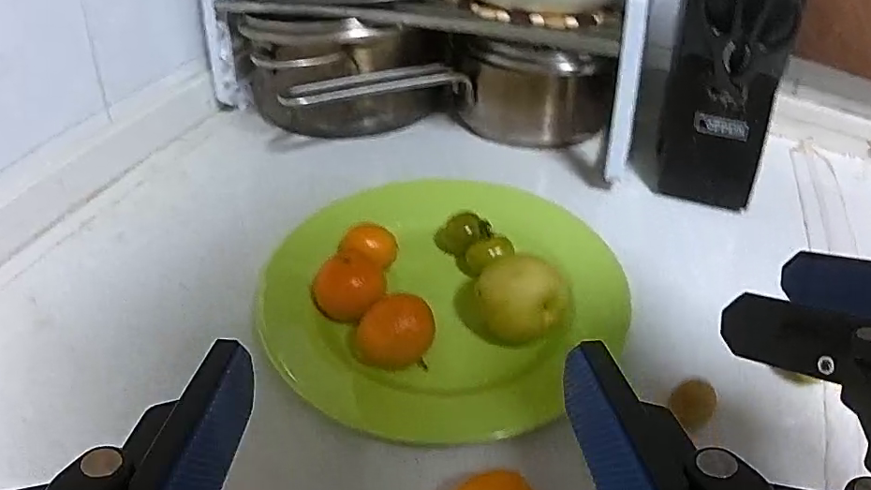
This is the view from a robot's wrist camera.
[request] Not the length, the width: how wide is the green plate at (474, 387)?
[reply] 9 inches
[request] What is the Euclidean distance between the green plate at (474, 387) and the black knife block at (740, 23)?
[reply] 12 inches
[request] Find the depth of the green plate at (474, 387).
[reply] 11 inches
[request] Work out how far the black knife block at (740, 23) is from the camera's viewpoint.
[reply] 13 inches
